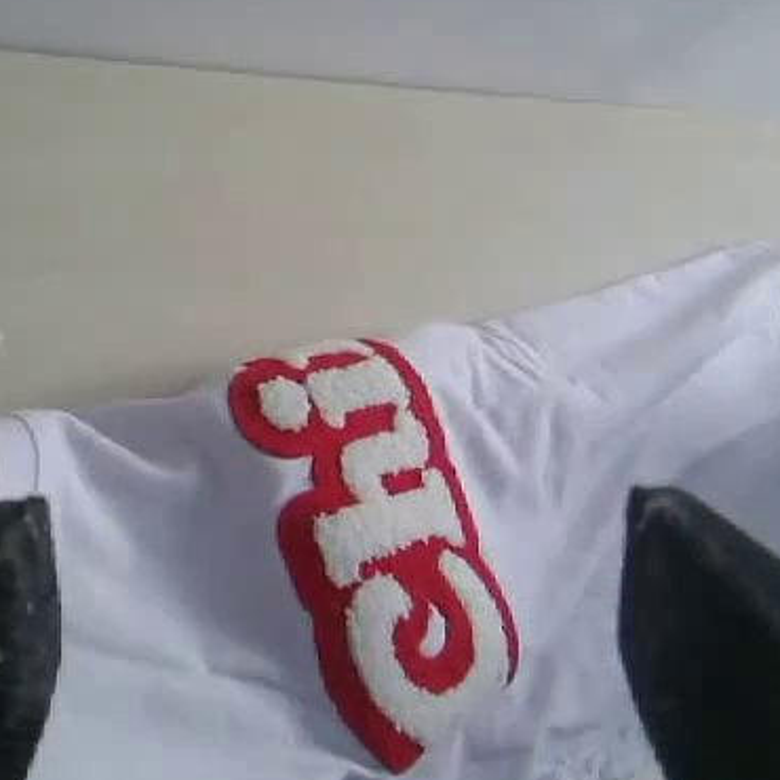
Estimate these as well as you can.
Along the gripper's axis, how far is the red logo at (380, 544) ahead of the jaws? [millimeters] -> 238 mm.
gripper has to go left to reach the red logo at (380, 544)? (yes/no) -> No.
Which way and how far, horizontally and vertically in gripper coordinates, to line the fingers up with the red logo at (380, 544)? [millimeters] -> Right 19 mm, down 158 mm.
